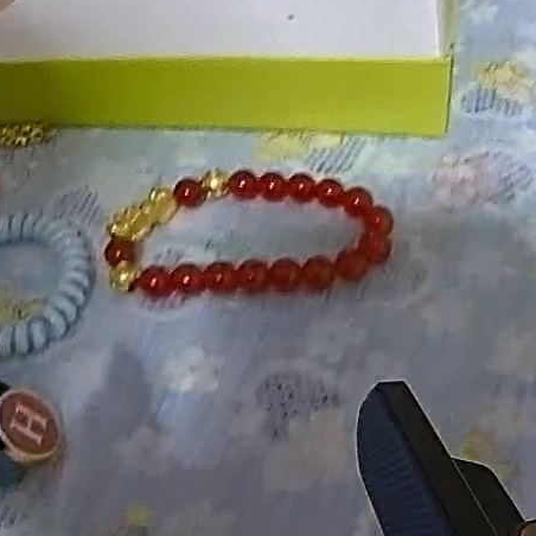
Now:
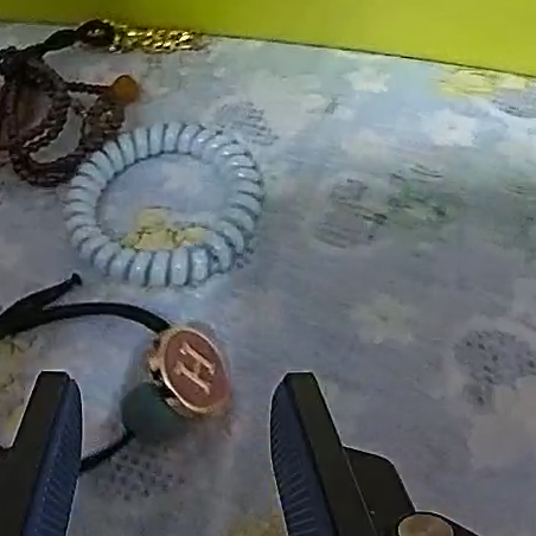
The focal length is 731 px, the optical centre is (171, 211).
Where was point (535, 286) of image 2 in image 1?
[331, 328]
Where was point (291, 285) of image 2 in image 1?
[114, 347]
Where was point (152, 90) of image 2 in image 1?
[5, 184]
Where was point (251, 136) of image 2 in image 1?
[87, 218]
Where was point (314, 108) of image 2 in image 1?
[142, 186]
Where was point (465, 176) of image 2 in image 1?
[271, 235]
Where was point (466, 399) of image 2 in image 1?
[263, 433]
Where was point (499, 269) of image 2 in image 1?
[298, 317]
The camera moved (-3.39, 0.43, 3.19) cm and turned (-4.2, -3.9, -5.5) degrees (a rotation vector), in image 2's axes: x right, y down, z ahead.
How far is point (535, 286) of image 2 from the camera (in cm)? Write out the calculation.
Match in image 1: (331, 328)
Lens distortion: too large to triangulate
Estimated depth ≈ 16.0 cm
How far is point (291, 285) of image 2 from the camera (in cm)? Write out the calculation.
Match in image 1: (114, 347)
Lens distortion: small
With the camera's turn undone = (114, 347) rotated by (4.2, 3.9, 5.5) degrees = (154, 288)
Shift in x = 154 - 291 = -137 px
Pixels from centre = 154 - 171 = -17 px
Depth = (focal length × move right - pixels from centre × move ahead) / shift = (731 × (-3.39) - (-17) × 3.19) / (-137) = (-2478.09 - (-54.23)) / (-137) = -2423.86 / (-137) = 17.7 cm
